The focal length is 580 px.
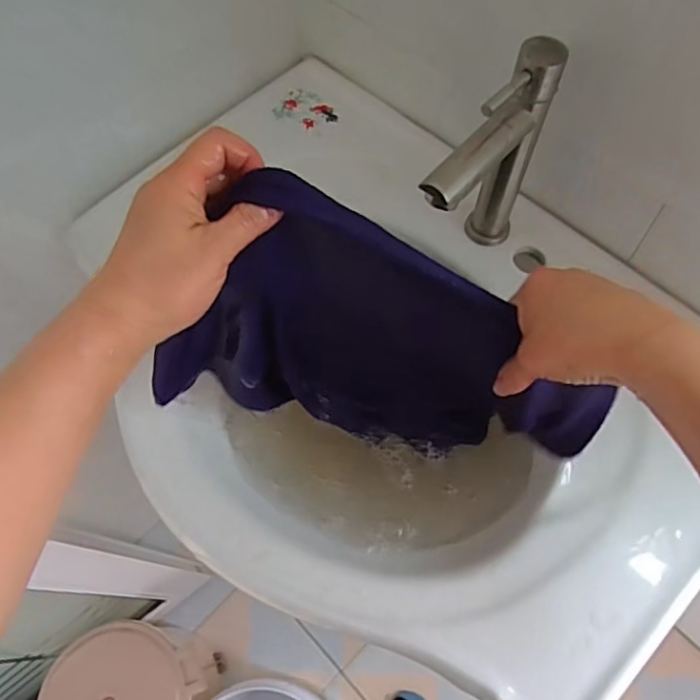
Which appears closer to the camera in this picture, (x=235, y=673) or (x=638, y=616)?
(x=638, y=616)

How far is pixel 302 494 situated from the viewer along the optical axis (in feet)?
1.580

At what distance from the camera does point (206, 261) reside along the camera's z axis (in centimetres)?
28.7

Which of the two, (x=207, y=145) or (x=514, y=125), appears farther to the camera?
(x=514, y=125)

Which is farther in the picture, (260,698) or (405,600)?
(260,698)

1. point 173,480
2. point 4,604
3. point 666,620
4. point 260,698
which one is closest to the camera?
point 4,604

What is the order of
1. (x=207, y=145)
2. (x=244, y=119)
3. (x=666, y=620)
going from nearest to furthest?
(x=207, y=145), (x=666, y=620), (x=244, y=119)

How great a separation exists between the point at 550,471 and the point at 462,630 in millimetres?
148

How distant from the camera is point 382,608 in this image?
0.407m

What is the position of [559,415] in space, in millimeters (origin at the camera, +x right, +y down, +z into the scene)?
(149, 46, 414)

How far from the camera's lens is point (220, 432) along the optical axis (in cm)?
51.2

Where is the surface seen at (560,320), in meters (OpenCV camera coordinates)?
(0.114, -0.016, 0.314)

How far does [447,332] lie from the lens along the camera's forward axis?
386mm

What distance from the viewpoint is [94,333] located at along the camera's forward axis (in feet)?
0.875

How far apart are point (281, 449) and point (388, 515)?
10.9 cm

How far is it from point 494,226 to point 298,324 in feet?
0.707

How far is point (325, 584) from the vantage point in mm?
417

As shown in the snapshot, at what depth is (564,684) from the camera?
1.243ft

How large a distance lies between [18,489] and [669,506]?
16.26 inches

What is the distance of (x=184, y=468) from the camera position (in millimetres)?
476

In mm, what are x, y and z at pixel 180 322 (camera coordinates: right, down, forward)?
(-85, -14, 292)

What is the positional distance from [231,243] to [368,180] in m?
0.306

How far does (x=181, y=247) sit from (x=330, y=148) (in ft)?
1.184
